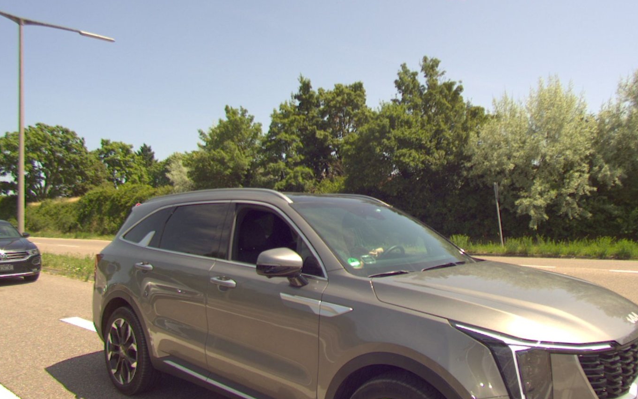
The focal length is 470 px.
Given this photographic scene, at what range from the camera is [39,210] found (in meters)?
55.0

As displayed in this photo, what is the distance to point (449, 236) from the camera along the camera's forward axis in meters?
3.69

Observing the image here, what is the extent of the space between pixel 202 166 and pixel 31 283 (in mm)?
19059

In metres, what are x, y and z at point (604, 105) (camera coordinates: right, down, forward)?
(14.22, -4.51, 22.78)

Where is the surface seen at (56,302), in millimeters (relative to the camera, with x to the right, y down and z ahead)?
(-4812, 1850, 8735)

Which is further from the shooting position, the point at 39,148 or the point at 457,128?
the point at 39,148

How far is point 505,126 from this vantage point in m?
22.4

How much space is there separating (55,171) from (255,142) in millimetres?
41942

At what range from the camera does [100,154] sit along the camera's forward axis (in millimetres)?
81400

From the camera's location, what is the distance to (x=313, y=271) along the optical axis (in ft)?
15.4

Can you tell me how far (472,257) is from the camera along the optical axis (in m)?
3.50

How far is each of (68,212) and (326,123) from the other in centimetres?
3294

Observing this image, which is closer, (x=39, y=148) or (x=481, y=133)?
(x=481, y=133)

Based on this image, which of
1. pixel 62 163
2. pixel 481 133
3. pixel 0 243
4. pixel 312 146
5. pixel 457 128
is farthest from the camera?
pixel 62 163

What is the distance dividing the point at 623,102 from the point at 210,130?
26.4m

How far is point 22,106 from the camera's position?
1806 cm

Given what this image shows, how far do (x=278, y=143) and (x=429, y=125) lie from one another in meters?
9.90

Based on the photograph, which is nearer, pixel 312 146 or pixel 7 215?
pixel 312 146

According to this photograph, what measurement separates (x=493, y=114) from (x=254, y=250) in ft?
75.8

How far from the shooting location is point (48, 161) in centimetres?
6094

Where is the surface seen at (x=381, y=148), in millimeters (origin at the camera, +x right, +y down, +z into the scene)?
(3179, -2458, 23380)

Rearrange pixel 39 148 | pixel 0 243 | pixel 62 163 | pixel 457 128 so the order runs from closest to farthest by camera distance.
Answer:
pixel 0 243 < pixel 457 128 < pixel 39 148 < pixel 62 163

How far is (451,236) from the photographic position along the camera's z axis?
3.77 metres
